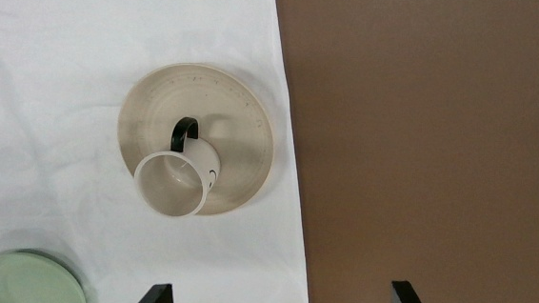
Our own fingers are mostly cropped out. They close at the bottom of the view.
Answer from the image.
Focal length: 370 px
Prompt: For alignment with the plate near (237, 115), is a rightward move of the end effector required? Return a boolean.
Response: False

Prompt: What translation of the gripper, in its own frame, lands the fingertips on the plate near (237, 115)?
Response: 8.7 cm left, 7.3 cm up, 38.7 cm forward

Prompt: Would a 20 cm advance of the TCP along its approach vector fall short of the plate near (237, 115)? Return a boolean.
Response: True

